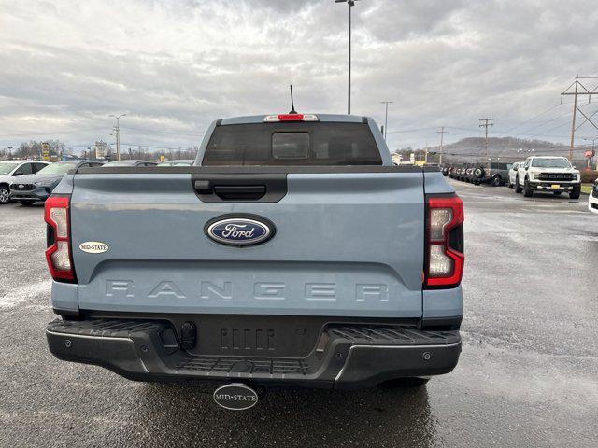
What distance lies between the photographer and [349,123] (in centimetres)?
418

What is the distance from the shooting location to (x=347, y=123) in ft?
13.7

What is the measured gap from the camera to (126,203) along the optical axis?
2.41 m

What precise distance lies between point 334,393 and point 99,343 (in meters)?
1.75

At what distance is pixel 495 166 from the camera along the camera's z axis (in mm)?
37469

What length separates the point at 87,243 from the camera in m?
2.45

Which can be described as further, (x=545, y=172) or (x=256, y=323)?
(x=545, y=172)

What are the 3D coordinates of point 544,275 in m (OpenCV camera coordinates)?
(3.87, 0.82, 6.89)

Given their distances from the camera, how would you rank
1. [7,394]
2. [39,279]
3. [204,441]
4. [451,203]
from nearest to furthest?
[451,203] → [204,441] → [7,394] → [39,279]

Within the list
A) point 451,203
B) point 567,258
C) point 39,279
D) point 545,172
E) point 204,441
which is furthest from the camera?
point 545,172

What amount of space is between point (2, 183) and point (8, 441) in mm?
18501

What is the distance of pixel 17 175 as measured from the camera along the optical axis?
58.8 ft

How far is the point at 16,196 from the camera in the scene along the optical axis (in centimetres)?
1694

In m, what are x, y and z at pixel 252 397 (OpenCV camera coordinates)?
(-0.24, 0.90, 2.26)

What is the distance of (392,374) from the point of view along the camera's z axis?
7.45ft

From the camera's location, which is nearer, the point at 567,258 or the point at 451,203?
the point at 451,203

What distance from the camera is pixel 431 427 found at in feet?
9.42

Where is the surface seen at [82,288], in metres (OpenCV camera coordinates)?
(-1.24, 0.37, 2.51)

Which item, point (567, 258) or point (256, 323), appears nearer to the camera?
point (256, 323)

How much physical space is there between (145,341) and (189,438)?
0.85 metres

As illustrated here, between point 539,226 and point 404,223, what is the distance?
1186 cm

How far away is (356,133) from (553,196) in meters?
23.7

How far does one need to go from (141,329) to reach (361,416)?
1.60 m
